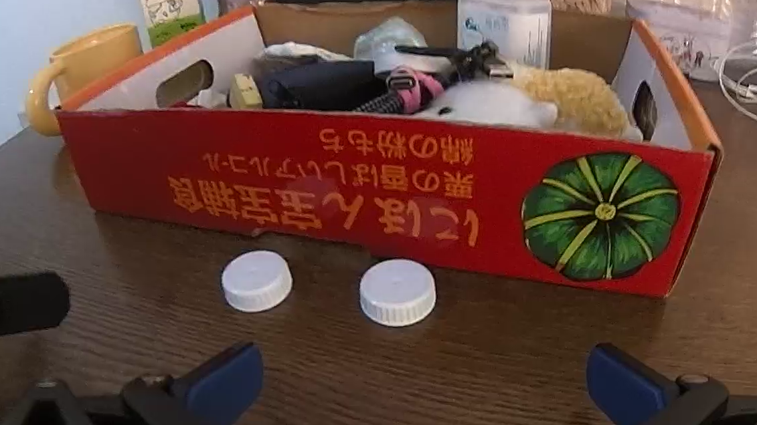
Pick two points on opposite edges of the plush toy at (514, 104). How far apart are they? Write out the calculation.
True span: about 5.3 cm
Endpoints: (438, 98), (556, 108)
Span in the image = sqrt((556 - 438)^2 + (108 - 98)^2) = 118 px
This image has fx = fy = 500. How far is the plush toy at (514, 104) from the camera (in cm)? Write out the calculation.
Depth = focal length * true span / span in the image = 500 * 5.3 / 118 = 22.5 cm
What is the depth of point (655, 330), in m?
0.18
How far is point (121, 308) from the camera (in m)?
0.20
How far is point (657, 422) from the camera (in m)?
0.07
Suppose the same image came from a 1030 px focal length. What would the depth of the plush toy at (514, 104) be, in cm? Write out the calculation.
Depth = focal length * true span / span in the image = 1030 * 5.3 / 118 = 46.3 cm
